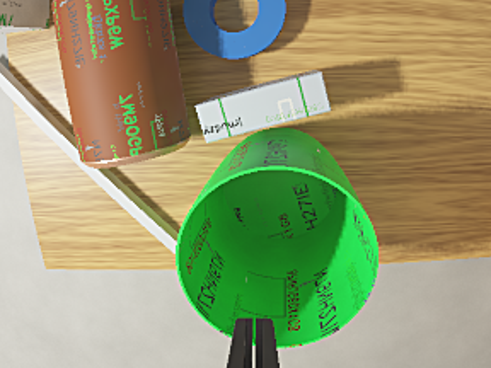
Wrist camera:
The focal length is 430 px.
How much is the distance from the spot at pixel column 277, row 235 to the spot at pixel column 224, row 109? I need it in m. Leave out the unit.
0.12

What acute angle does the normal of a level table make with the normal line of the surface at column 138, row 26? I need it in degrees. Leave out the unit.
44

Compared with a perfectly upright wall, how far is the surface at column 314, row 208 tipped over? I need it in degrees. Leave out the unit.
90

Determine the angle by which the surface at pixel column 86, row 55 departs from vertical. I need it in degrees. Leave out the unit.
81

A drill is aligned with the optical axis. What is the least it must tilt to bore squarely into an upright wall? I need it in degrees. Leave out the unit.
73

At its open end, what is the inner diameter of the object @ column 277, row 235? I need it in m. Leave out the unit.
0.09

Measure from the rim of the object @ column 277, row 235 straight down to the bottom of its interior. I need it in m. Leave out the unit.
0.13

